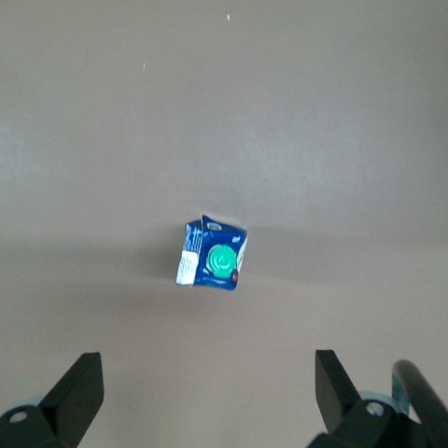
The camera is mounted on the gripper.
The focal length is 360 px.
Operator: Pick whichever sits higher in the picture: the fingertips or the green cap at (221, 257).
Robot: the green cap at (221, 257)
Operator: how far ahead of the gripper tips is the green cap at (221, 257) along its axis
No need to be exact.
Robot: 31 centimetres
